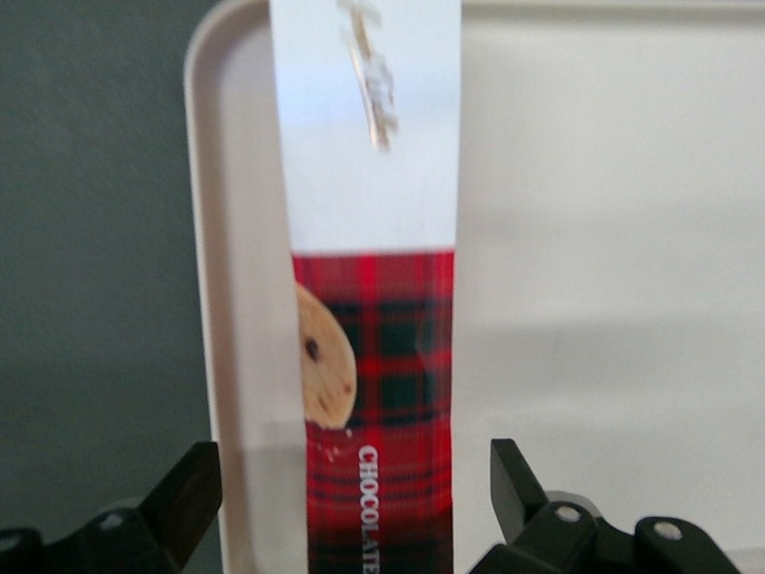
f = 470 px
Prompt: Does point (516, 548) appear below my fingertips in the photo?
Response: yes

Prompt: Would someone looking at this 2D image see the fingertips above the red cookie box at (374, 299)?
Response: no

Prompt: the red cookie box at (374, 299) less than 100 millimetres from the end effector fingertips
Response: yes

